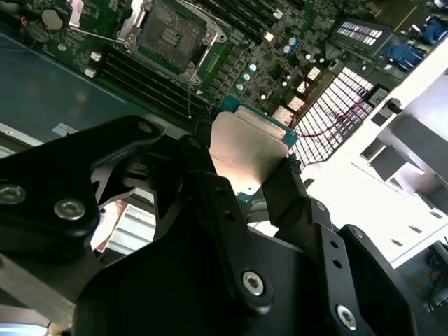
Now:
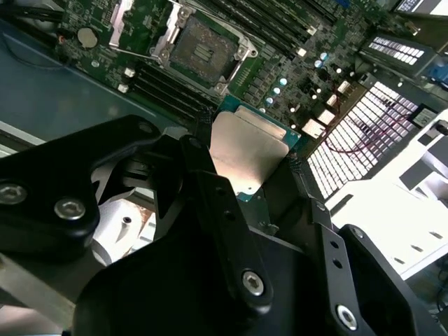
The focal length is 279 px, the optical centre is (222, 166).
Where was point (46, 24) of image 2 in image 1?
[11, 5]
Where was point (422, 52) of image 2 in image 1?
[381, 32]
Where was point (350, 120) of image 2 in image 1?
[318, 106]
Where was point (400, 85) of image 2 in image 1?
[364, 68]
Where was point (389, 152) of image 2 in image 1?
[348, 134]
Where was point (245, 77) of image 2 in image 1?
[214, 63]
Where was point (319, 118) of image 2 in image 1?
[289, 105]
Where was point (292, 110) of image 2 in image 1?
[262, 97]
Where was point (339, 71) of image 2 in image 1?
[308, 56]
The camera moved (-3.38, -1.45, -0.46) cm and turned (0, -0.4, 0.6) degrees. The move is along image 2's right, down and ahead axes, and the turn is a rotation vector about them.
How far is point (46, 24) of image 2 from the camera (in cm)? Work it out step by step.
Match in image 1: (11, 5)
Lens distortion: small
Corrected for the turn = (11, 5) rotated by (0, 0.4, -0.6) degrees = (12, 8)
Disparity in x = 12 - 46 = -34 px
Pixels from centre = 12 - 222 = -210 px
Depth = (focal length * move right - pixels from centre * move ahead) / disparity = (279 * (-3.38) - (-210) * (-0.46)) / (-34) = (-943.02 - 96.6) / (-34) = -1039.62 / (-34) = 30.6 cm
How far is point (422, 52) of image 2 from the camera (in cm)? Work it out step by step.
Match in image 1: (381, 32)
Lens distortion: small
Corrected for the turn = (381, 32) rotated by (0, 0.4, -0.6) degrees = (382, 30)
Disparity in x = 382 - 422 = -40 px
Pixels from centre = 382 - 222 = 160 px
Depth = (focal length * move right - pixels from centre * move ahead) / disparity = (279 * (-3.38) - 160 * (-0.46)) / (-40) = (-943.02 - (-73.6)) / (-40) = -869.42 / (-40) = 21.7 cm
